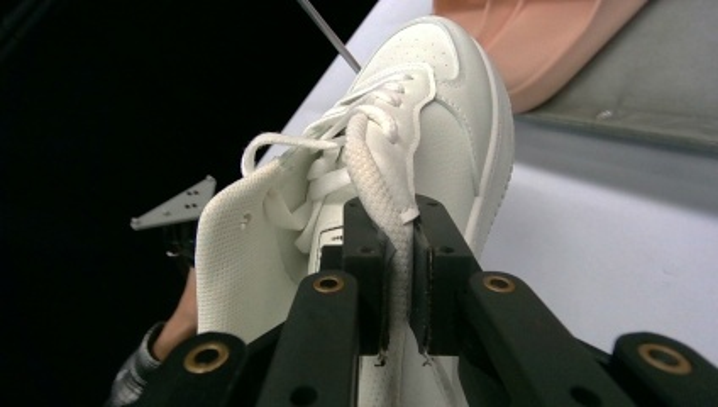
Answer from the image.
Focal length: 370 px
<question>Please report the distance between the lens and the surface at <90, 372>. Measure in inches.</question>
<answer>The depth is 46.0in.</answer>
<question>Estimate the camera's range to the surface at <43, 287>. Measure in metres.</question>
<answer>Close to 1.032m.</answer>
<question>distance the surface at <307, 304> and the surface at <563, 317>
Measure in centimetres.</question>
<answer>Looks like 22.8cm.</answer>
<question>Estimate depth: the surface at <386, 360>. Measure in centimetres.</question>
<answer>Approximately 8.7cm.</answer>
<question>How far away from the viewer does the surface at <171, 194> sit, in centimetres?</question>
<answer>Roughly 114.6cm.</answer>
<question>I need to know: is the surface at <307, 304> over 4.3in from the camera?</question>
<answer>no</answer>
